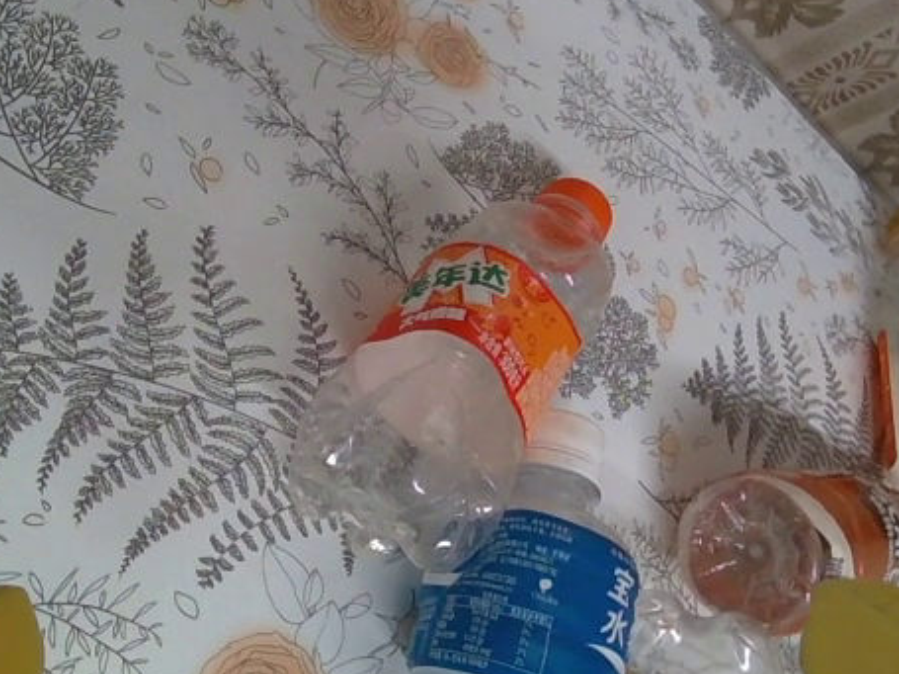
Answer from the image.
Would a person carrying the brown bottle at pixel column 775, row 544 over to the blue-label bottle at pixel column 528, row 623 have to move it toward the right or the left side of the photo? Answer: left
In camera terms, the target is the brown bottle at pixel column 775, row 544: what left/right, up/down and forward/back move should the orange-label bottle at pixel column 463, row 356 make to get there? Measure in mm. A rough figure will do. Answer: right by 114, then down by 67, then forward by 64
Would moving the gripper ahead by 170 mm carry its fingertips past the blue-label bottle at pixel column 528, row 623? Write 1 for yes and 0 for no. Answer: 1
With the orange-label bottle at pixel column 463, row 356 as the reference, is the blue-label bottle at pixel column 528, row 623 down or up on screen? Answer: down
